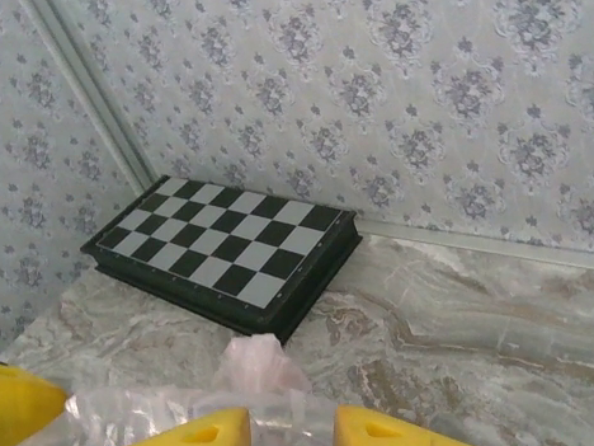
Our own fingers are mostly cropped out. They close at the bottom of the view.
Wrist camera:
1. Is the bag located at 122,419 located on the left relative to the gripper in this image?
yep
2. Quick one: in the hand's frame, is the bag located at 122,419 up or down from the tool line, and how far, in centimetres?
4.4 down
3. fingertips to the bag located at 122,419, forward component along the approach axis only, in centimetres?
4.9
